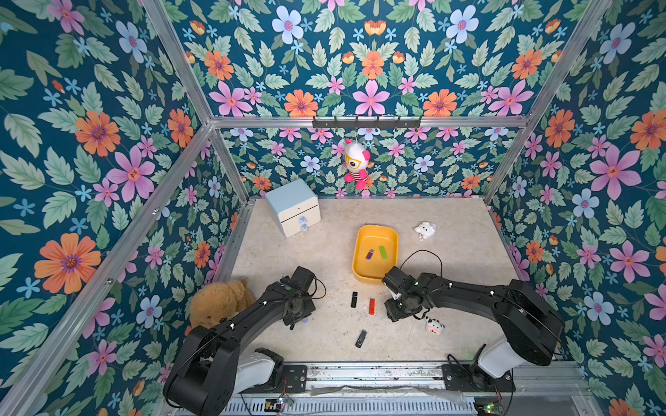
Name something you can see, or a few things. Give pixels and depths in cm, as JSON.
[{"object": "black swivel usb flash drive", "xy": [359, 342], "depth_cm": 81.4}, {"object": "pink white doll toy", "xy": [357, 156], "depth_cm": 97.9}, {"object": "black hook rail", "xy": [335, 123], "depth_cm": 93.6}, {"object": "white plush sheep toy", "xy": [426, 230], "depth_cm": 106.5}, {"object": "small cow figurine", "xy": [434, 327], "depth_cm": 82.5}]
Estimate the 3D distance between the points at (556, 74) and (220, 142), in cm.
120.6
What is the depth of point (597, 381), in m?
0.717
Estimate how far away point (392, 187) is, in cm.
122.7
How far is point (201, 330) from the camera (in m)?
0.447
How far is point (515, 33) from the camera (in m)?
0.751
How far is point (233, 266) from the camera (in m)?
0.995
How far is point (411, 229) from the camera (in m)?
1.104
